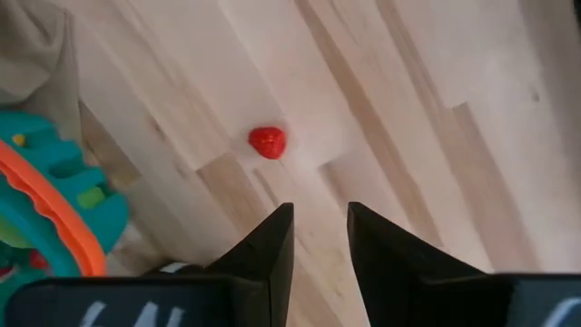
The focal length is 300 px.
From the camera, how far is the small red toy strawberry?
204 millimeters

Need the left-right offset of the small red toy strawberry wrt the fingertips.
left: 30 millimeters

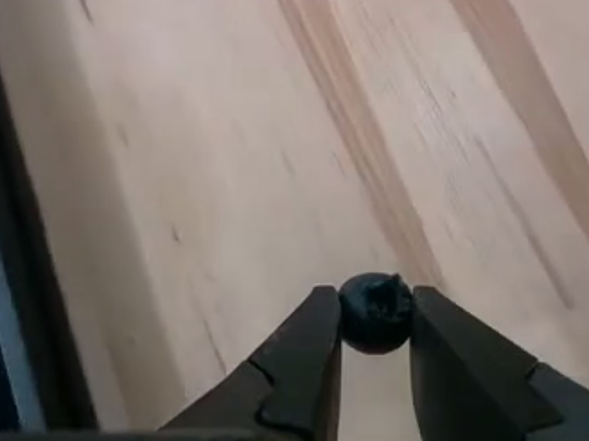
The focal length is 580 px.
From the camera, how far is the dark berry?
103 millimeters

Need the left-right offset of the dark berry wrt the fingertips.
left: 2 millimeters

